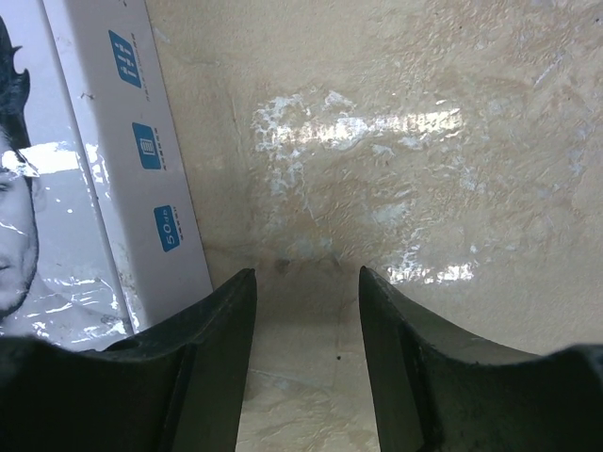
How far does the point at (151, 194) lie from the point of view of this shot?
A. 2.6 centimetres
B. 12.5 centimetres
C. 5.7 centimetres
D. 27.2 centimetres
B. 12.5 centimetres
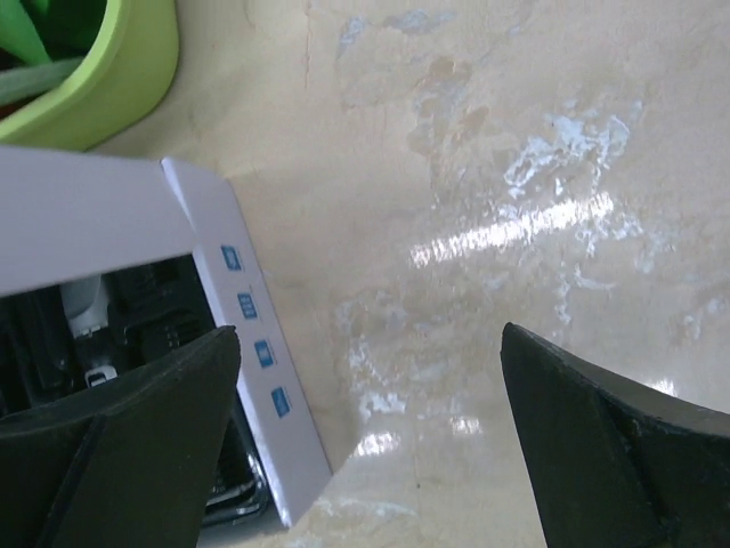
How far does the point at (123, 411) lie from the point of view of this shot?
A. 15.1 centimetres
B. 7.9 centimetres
B. 7.9 centimetres
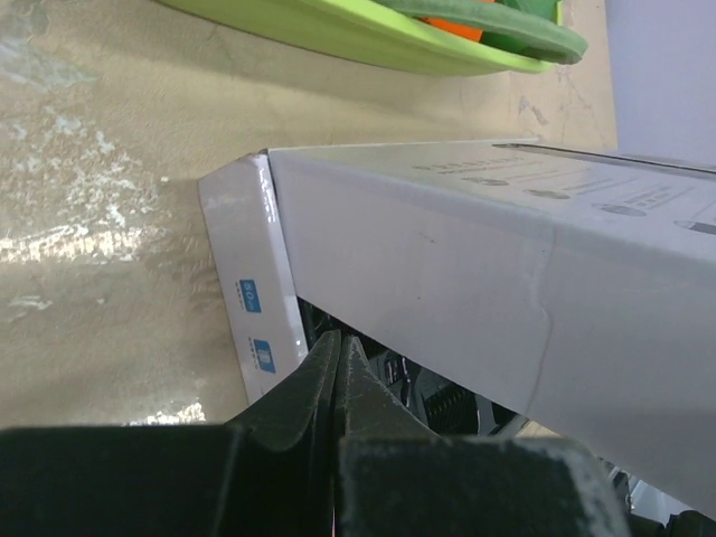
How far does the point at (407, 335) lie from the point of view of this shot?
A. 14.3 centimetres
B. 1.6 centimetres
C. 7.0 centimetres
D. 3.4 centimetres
A. 14.3 centimetres
